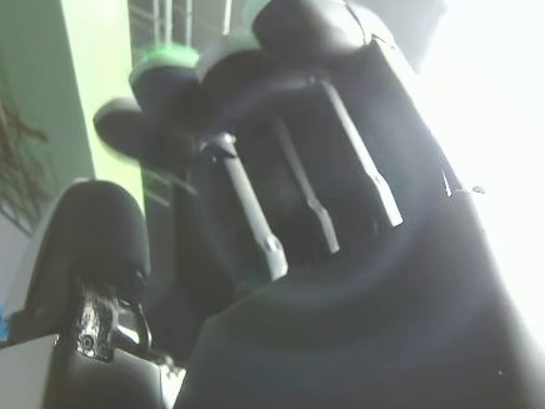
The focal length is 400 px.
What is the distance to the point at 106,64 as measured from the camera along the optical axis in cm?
19.2

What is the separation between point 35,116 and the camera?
23.0cm

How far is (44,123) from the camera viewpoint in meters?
0.228

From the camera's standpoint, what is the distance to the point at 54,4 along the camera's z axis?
16.1 centimetres

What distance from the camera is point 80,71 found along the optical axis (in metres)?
0.183

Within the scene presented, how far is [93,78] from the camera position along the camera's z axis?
0.190 m

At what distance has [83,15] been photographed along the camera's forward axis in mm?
167

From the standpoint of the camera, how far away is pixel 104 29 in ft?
0.588
